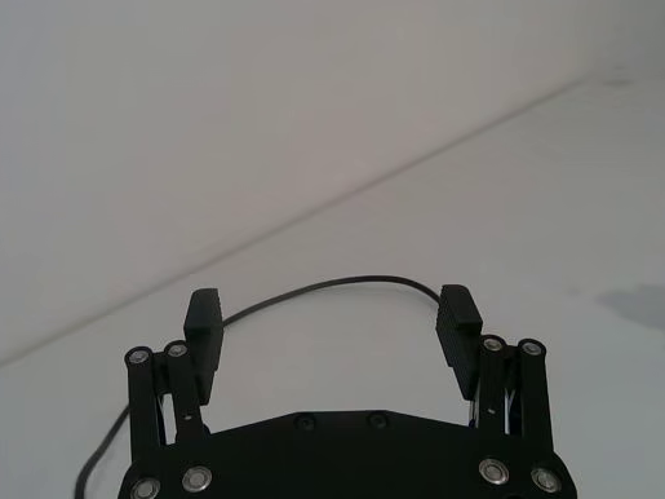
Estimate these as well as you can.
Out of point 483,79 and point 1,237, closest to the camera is point 1,237.
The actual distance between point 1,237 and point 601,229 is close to 47.3cm.
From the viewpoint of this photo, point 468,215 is 48.8cm away.
